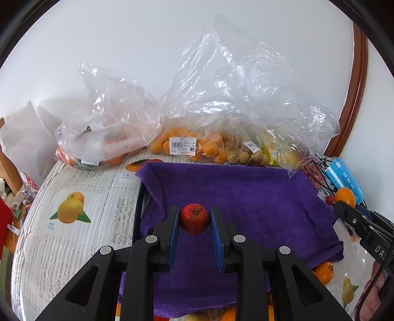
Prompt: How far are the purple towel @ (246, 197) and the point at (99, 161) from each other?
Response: The distance from the purple towel @ (246, 197) to the point at (99, 161) is 10.7 inches.

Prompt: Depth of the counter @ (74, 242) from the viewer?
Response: The distance between the lens and the counter @ (74, 242) is 5.8 inches.

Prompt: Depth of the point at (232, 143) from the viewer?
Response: The estimated depth of the point at (232, 143) from the camera is 12.7 inches.

